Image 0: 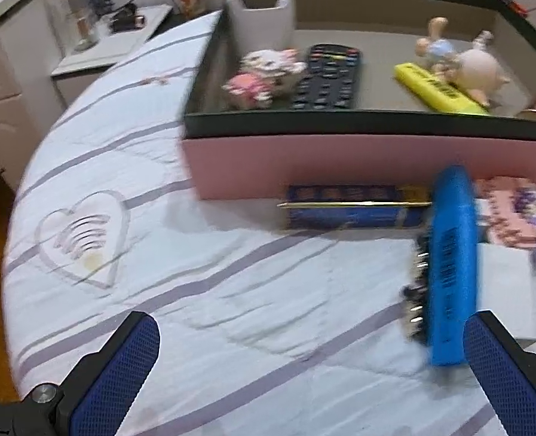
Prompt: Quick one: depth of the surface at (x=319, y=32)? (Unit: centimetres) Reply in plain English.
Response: In camera coordinates, the surface at (x=319, y=32) has a depth of 33 cm.

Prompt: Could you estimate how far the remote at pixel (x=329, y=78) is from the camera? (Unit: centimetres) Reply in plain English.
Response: The image puts the remote at pixel (x=329, y=78) at a depth of 25 cm.

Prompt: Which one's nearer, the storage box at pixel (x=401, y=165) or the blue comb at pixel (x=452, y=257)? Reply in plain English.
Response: Of the storage box at pixel (x=401, y=165) and the blue comb at pixel (x=452, y=257), the shallower in depth is the blue comb.

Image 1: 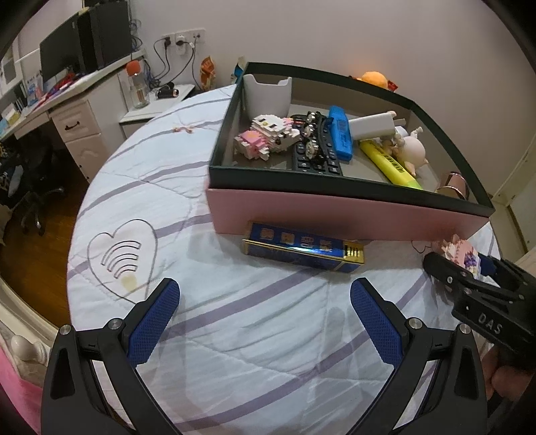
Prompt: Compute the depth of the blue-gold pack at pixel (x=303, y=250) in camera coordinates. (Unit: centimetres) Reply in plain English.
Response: From the lens, the blue-gold pack at pixel (x=303, y=250) is about 12 cm away.

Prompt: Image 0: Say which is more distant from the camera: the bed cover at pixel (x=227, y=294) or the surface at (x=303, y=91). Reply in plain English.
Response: Looking at the bed cover at pixel (x=227, y=294) and the surface at (x=303, y=91), the one further back is the surface at (x=303, y=91).

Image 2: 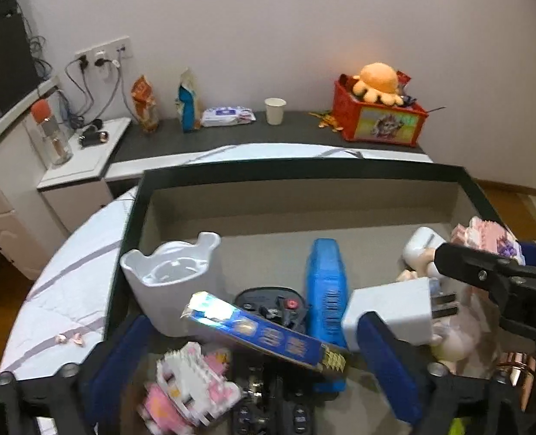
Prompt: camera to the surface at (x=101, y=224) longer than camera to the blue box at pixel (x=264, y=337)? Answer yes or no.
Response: yes

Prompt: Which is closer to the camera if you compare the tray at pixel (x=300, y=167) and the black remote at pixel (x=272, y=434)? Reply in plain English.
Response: Of the black remote at pixel (x=272, y=434) and the tray at pixel (x=300, y=167), the one nearer the lens is the black remote.

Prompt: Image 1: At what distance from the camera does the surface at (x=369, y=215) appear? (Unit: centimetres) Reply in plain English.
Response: The depth at the surface at (x=369, y=215) is 12 cm.

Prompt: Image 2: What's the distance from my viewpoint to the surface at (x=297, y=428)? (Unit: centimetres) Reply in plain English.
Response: The camera is separated from the surface at (x=297, y=428) by 10 cm.

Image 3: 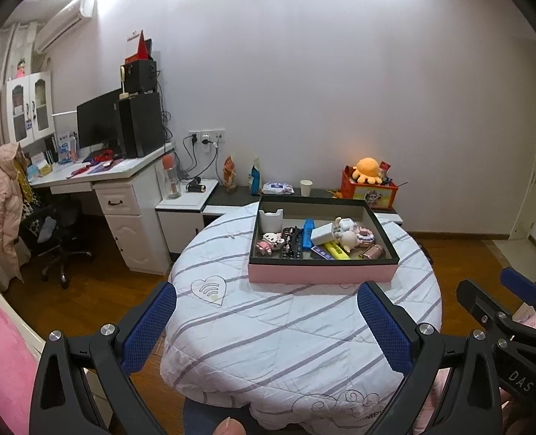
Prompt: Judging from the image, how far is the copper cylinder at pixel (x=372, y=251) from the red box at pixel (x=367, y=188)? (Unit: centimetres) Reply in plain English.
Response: The real-world distance between the copper cylinder at pixel (x=372, y=251) and the red box at pixel (x=367, y=188) is approximately 91 cm.

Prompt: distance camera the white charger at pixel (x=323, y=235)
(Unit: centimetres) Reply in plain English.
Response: The camera sees the white charger at pixel (x=323, y=235) at a depth of 45 cm.

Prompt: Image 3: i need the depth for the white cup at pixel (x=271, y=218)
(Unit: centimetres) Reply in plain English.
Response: The depth of the white cup at pixel (x=271, y=218) is 48 cm.

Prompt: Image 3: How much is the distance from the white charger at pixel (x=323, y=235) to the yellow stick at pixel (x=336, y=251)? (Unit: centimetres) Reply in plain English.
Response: Straight-line distance, the white charger at pixel (x=323, y=235) to the yellow stick at pixel (x=336, y=251): 4 cm.

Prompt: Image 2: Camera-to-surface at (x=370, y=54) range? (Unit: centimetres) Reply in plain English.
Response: The image puts the surface at (x=370, y=54) at a depth of 87 cm.

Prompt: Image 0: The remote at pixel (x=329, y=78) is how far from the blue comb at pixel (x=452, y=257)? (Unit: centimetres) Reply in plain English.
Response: The distance from the blue comb at pixel (x=452, y=257) to the remote at pixel (x=329, y=78) is 16 cm.

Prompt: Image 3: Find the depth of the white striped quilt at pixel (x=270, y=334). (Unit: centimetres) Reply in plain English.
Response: The image puts the white striped quilt at pixel (x=270, y=334) at a depth of 30 cm.

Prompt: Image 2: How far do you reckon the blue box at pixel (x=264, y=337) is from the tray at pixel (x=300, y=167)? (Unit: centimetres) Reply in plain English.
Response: In the real scene, the blue box at pixel (x=264, y=337) and the tray at pixel (x=300, y=167) are separated by 12 cm, point to point.

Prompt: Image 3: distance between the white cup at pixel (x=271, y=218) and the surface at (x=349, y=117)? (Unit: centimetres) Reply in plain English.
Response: distance from the white cup at pixel (x=271, y=218) to the surface at (x=349, y=117) is roughly 107 cm

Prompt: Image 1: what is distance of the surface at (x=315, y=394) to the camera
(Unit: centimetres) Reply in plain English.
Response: The surface at (x=315, y=394) appears at a camera distance of 8 cm.

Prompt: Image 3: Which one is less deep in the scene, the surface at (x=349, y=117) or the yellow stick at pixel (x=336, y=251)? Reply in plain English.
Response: Of the surface at (x=349, y=117) and the yellow stick at pixel (x=336, y=251), the one in front from the camera's view is the yellow stick at pixel (x=336, y=251).

